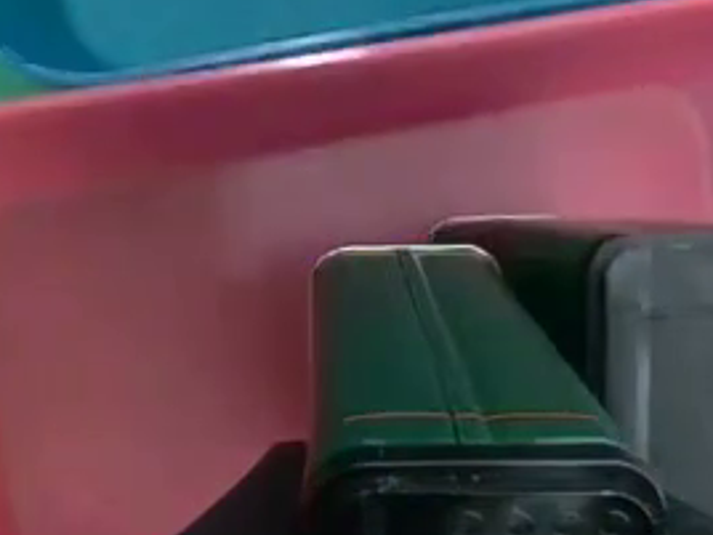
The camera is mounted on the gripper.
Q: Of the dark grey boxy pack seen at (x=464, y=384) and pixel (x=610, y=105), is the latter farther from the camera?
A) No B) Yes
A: B)
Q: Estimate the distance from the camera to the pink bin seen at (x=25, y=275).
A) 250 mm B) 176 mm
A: B)
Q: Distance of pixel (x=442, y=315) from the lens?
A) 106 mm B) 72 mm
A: A)
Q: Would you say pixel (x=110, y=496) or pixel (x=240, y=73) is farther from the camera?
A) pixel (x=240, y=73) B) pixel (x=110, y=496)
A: B)
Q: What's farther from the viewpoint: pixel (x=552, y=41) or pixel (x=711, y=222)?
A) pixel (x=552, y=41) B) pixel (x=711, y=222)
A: B)
